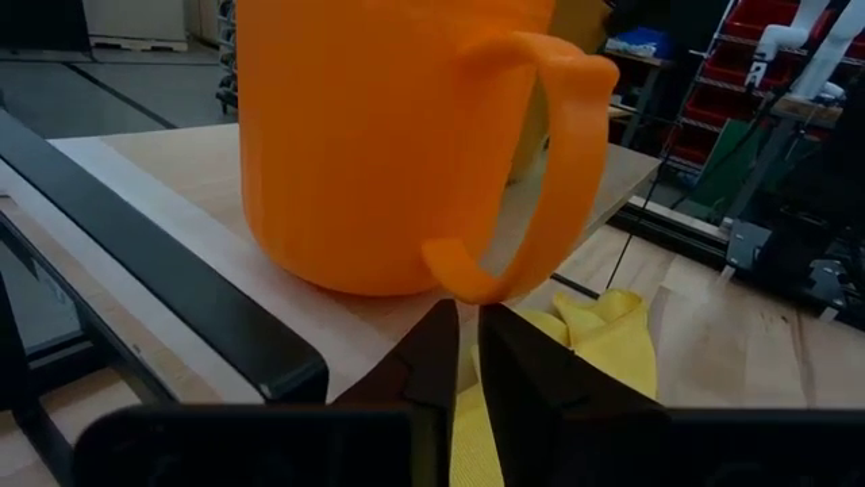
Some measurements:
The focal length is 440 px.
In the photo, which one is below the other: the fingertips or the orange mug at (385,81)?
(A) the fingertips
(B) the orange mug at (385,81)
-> (A) the fingertips
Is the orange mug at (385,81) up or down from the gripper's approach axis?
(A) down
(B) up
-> (B) up
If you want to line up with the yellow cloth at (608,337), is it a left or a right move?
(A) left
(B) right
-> (B) right
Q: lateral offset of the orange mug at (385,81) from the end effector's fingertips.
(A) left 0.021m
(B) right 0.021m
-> (A) left 0.021m
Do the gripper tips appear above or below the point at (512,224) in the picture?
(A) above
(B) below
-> (B) below
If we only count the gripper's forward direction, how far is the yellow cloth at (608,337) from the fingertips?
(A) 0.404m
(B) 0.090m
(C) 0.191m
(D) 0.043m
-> (C) 0.191m
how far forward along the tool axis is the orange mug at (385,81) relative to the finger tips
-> 0.008m
